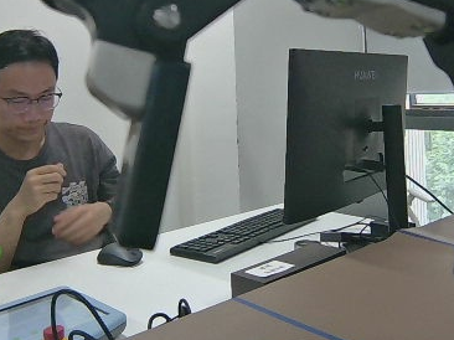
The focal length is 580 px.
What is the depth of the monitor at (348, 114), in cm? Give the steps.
Actual size ≈ 32.4 cm
Edges: (345, 211), (350, 52)
Size in pixels = √((350 - 345)² + (211 - 52)²) = 159 px
Depth = focal length × actual size / size in pixels = 580 × 32.4 / 159 = 118.2 cm
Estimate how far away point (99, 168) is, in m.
1.65
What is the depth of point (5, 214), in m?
1.35
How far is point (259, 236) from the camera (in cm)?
140.2
